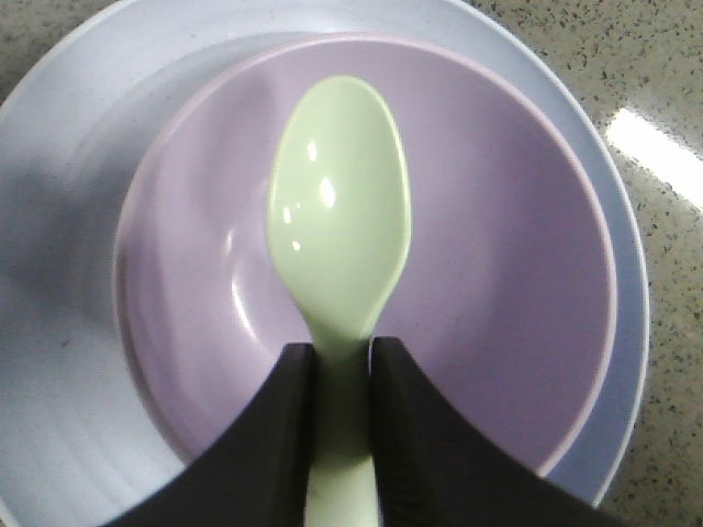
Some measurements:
For this frame, decide whether the end effector is aligned with the lilac bowl to within 0.03 m.
No

pointing at the spoon at pixel (337, 224): required horizontal and vertical move
Left 0.001 m, then up 0.033 m

Estimate the camera's range to the spoon at pixel (337, 224).
0.117 m

Report the distance the lilac bowl lies ahead of the fingertips along the gripper's heading.
0.059 m

